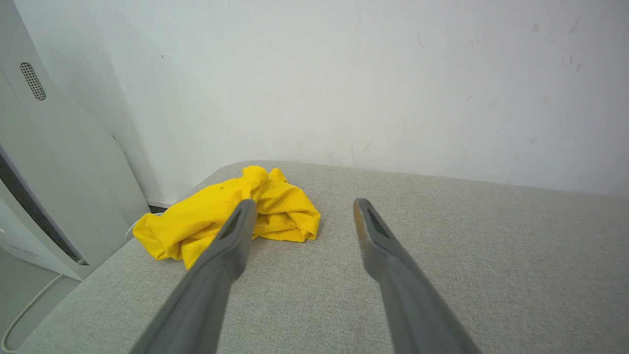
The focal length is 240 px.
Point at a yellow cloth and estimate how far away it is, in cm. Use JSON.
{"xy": [175, 234], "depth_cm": 25.7}
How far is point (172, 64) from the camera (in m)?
0.667
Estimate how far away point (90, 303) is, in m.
0.260
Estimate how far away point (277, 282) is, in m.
0.256
